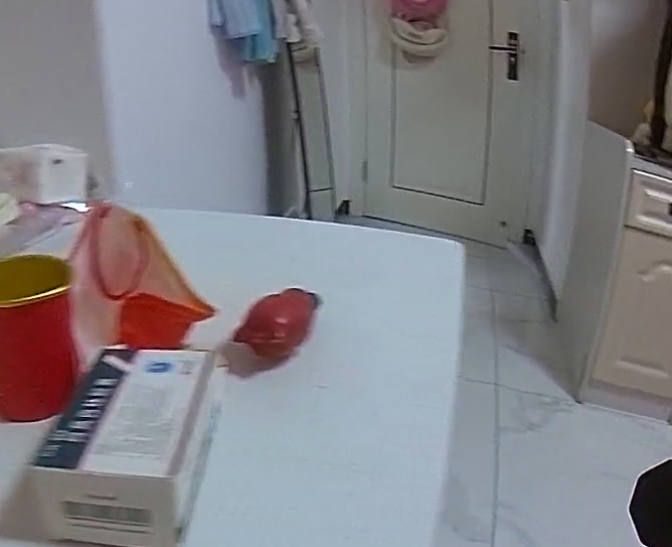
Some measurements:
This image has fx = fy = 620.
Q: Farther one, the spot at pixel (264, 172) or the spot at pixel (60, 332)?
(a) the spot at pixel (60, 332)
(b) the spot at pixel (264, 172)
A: b
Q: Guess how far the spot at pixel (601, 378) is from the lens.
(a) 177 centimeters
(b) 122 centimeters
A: a
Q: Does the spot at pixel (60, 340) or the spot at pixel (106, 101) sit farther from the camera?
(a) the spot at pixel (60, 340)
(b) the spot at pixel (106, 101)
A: b
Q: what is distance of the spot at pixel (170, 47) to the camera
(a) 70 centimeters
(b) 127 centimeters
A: b
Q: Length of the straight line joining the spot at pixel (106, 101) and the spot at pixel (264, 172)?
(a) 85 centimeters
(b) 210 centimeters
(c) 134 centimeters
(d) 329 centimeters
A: c
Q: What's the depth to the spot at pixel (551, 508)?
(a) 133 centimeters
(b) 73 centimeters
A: a
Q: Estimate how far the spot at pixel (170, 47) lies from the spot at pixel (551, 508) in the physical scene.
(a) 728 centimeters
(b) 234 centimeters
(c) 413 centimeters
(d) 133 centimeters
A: d
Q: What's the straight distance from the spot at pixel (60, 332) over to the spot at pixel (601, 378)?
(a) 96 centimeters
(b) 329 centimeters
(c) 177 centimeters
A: c
